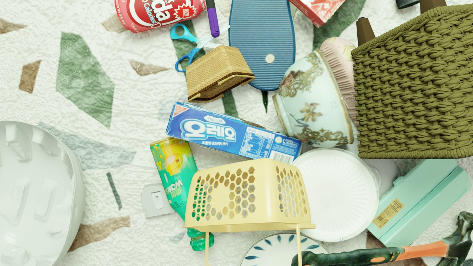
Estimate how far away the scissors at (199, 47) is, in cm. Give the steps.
Opposite edges: (172, 27), (230, 27)
Actual span parallel to the image plane ~ 10.2 cm
Apparent span = 230 - 172 = 58 px
Focal length ~ 340 px
Depth = focal length * actual span / apparent span = 340 * 10.2 / 58 = 59.8 cm
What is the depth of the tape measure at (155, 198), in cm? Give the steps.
Opposite edges: (152, 183), (160, 215)
Actual span parallel to the image plane ~ 6.1 cm
Apparent span = sqrt((160 - 152)**2 + (215 - 183)**2) = 33 px
Depth = focal length * actual span / apparent span = 340 * 6.1 / 33 = 62.8 cm
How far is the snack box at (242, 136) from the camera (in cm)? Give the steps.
Opposite edges: (169, 117), (299, 155)
Actual span parallel to the image plane ~ 23.1 cm
Apparent span = sqrt((299 - 169)**2 + (155 - 117)**2) = 135 px
Depth = focal length * actual span / apparent span = 340 * 23.1 / 135 = 58.2 cm
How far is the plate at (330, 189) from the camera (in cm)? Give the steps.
Opposite edges: (334, 147), (334, 242)
Actual span parallel to the image plane ~ 15.6 cm
Apparent span = 242 - 147 = 95 px
Depth = focal length * actual span / apparent span = 340 * 15.6 / 95 = 55.8 cm
